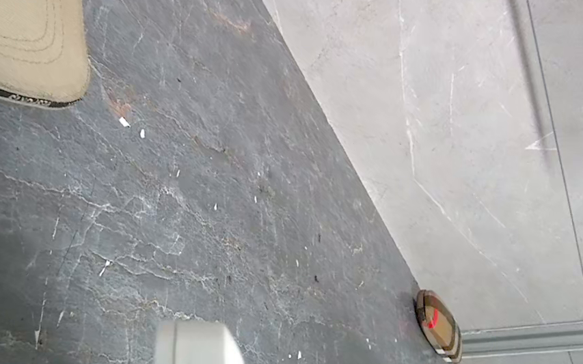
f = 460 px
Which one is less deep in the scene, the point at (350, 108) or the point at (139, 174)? The point at (139, 174).
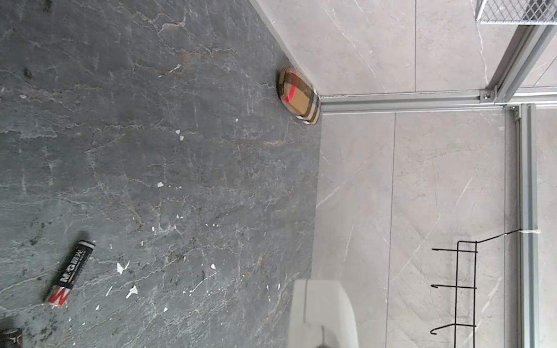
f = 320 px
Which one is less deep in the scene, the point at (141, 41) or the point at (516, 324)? The point at (141, 41).
